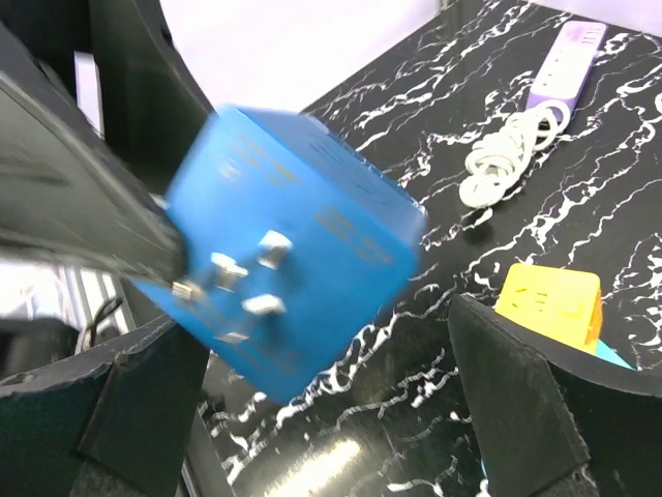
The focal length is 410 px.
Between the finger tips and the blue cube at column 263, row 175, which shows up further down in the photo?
The finger tips are further down in the photo.
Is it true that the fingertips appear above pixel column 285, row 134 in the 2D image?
No.
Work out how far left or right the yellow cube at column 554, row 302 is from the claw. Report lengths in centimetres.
Best guess: 15.2 centimetres right.
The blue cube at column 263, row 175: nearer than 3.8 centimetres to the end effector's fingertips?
No
